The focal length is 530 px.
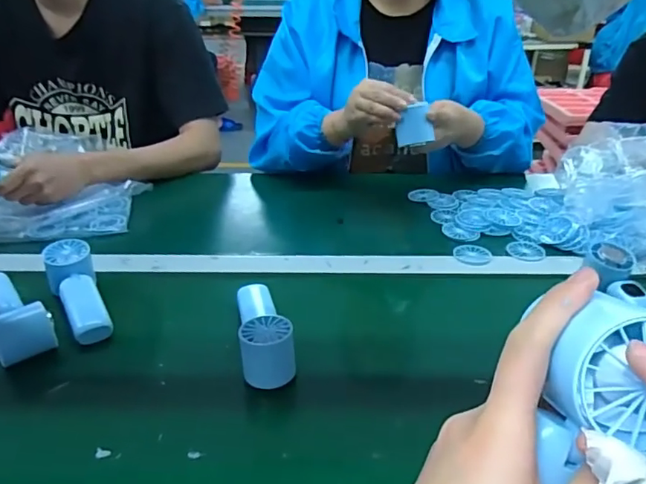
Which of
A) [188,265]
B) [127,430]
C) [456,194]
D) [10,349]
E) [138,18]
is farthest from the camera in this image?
[138,18]

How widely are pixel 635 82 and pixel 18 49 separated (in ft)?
3.957

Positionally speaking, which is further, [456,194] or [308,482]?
[456,194]

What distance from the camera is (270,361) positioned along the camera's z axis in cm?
51.0

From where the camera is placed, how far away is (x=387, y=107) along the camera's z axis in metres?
0.752

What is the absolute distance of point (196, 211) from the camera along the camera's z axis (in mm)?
1060

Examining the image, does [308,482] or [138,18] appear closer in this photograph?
[308,482]

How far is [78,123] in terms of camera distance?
108.8 cm

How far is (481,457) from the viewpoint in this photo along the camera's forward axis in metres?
0.201

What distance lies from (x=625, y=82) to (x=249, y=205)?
2.602ft

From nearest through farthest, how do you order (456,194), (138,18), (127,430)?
(127,430) → (456,194) → (138,18)

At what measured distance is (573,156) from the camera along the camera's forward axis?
2.750ft

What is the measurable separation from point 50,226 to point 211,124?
0.370 meters

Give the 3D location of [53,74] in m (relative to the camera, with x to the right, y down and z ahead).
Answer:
(-0.547, -0.341, 1.077)

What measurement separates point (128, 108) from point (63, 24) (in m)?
0.186

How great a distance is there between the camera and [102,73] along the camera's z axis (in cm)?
105.9

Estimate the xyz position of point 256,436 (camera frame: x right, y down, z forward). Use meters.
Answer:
(-0.066, 0.193, 0.525)

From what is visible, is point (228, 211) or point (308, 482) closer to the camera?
point (308, 482)

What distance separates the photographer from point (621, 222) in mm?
749

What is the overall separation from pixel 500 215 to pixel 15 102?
0.940 meters

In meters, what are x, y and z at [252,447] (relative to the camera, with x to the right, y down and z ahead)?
(-0.069, 0.201, 0.519)

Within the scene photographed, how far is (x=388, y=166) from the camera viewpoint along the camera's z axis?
981mm

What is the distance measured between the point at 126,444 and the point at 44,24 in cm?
91.6
